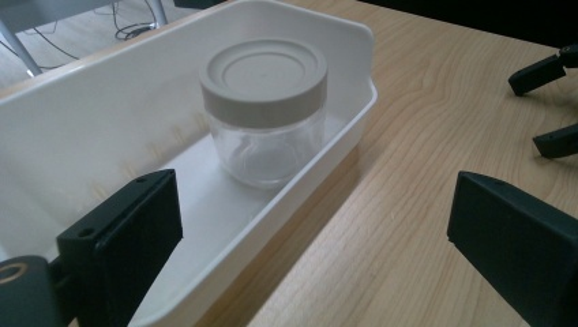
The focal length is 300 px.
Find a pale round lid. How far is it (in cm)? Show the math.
Position in the image: (263, 76)
Edge pixels: (201, 83), (326, 83)
Span in the image = 326 - 201 = 125 px
Real span ≈ 7.2 cm
Distance from the camera = focal length * real span / span in the image = 300 * 7.2 / 125 = 17.3 cm
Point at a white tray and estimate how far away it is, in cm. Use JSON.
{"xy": [102, 124], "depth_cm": 20.3}
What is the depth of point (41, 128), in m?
0.176
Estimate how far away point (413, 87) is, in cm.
32.1
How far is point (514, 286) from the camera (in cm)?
7.1
